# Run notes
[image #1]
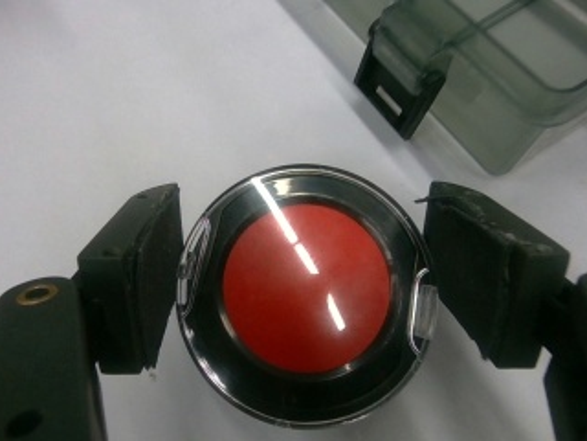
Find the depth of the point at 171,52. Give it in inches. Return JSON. {"result_in": 6.3}
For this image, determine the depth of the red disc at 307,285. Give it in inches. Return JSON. {"result_in": 3.3}
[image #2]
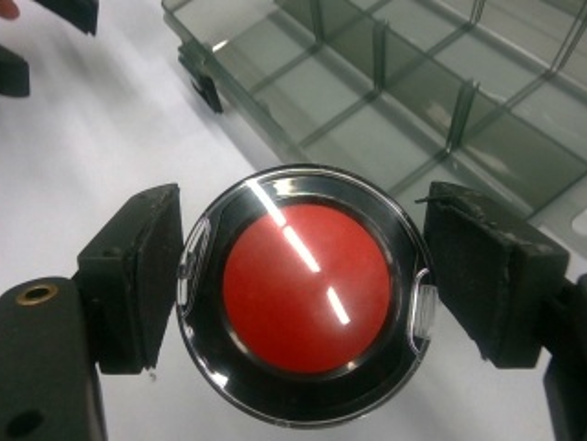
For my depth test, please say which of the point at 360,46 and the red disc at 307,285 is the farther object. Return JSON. {"result": "point at 360,46"}
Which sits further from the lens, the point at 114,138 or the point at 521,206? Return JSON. {"result": "point at 114,138"}
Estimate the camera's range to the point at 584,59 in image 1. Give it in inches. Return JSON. {"result_in": 5.1}
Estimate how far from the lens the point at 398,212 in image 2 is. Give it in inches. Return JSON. {"result_in": 3.5}
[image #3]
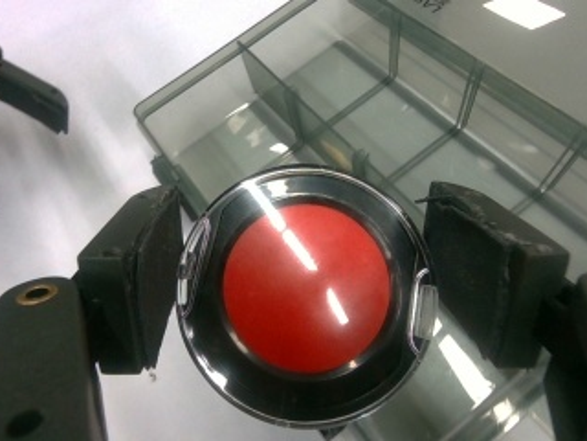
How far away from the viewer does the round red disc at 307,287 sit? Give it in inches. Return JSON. {"result_in": 3.3}
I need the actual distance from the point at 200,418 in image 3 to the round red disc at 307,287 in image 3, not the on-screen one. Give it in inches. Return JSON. {"result_in": 4.6}
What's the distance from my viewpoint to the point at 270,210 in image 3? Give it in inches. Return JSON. {"result_in": 3.5}
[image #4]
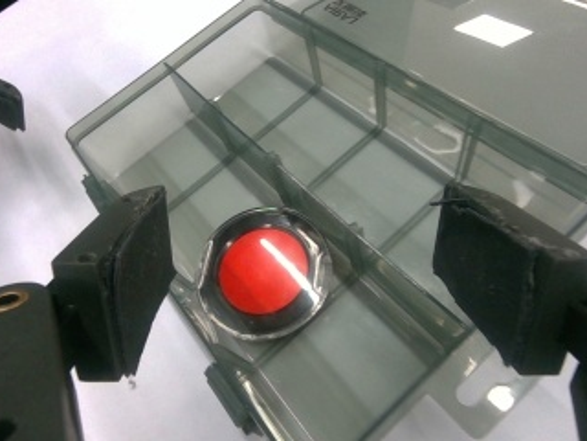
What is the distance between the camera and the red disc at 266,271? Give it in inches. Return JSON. {"result_in": 6.9}
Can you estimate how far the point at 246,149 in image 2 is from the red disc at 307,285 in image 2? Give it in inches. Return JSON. {"result_in": 5.3}
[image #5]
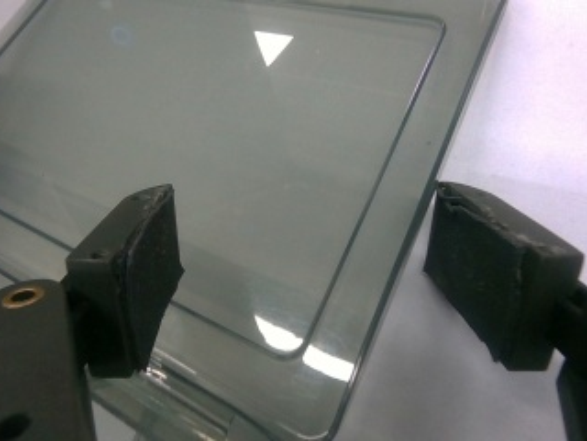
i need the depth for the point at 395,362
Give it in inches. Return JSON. {"result_in": 4.1}
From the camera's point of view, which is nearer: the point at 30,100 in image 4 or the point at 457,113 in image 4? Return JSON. {"result": "point at 457,113 in image 4"}
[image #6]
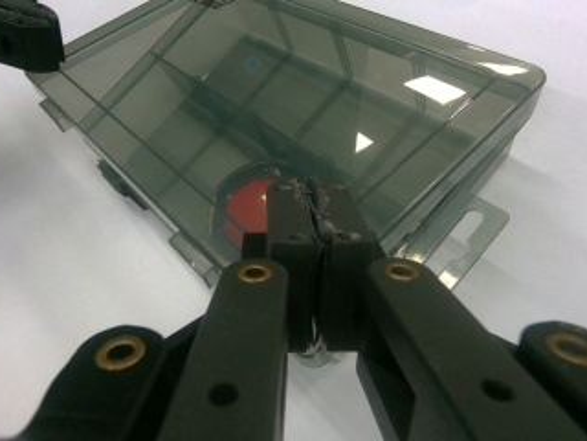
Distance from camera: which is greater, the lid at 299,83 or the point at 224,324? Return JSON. {"result": "lid at 299,83"}
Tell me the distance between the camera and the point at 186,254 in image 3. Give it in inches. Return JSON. {"result_in": 3.4}
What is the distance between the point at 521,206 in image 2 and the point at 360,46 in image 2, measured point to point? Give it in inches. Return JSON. {"result_in": 4.0}
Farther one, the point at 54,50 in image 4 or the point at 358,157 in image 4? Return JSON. {"result": "point at 54,50 in image 4"}
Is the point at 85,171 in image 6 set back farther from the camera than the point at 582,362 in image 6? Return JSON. {"result": true}
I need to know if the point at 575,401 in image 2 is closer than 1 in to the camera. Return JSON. {"result": false}
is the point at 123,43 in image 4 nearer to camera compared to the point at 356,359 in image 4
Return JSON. {"result": false}
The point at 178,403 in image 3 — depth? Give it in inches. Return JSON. {"result_in": 6.8}
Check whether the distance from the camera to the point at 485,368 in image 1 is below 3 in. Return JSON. {"result": false}
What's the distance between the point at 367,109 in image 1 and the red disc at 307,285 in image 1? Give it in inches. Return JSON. {"result_in": 3.0}
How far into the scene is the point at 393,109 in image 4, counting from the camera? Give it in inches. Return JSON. {"result_in": 7.7}
